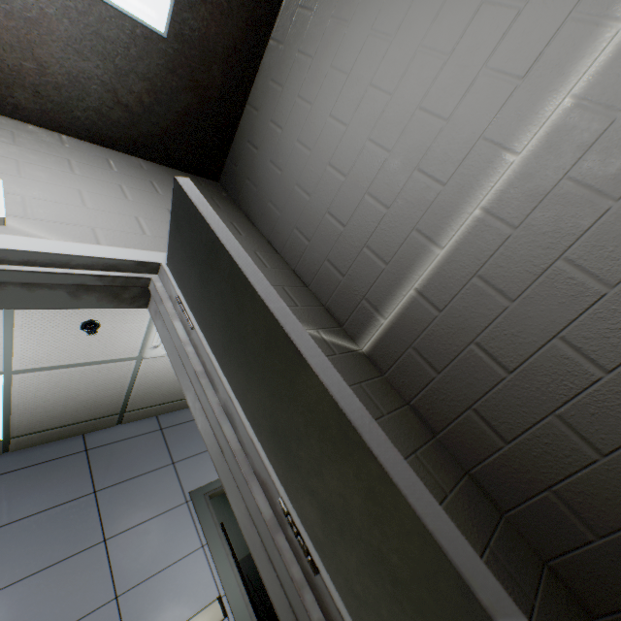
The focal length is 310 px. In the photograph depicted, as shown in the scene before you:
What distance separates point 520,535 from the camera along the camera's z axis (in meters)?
1.12

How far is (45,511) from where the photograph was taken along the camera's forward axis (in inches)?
117

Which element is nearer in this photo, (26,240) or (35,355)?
(26,240)

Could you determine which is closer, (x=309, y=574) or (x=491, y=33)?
(x=309, y=574)

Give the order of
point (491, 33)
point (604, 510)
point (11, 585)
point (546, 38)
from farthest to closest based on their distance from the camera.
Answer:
point (11, 585) → point (491, 33) → point (546, 38) → point (604, 510)

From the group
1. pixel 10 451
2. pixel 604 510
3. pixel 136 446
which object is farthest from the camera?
pixel 136 446

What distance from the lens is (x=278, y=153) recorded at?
1993 millimetres

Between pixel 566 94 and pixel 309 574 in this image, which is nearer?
pixel 309 574

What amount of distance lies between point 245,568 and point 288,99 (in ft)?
27.1

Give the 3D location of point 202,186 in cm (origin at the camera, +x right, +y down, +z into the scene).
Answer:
(-79, -90, 226)

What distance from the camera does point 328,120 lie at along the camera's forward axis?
1704mm

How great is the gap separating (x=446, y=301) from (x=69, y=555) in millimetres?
3885

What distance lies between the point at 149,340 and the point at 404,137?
2892 millimetres

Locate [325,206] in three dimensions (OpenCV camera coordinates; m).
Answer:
(0.08, -0.58, 1.73)

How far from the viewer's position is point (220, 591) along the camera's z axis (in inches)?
124

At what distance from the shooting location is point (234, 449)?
2.88ft

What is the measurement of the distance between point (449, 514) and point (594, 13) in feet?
5.42

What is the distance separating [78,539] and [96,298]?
3.10 metres

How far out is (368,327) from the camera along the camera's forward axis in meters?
1.55

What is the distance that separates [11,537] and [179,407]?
1.93 meters

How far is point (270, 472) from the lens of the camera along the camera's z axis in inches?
31.9

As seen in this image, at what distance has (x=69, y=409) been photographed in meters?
3.22

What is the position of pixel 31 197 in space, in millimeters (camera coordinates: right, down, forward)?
(-1103, -447, 1228)
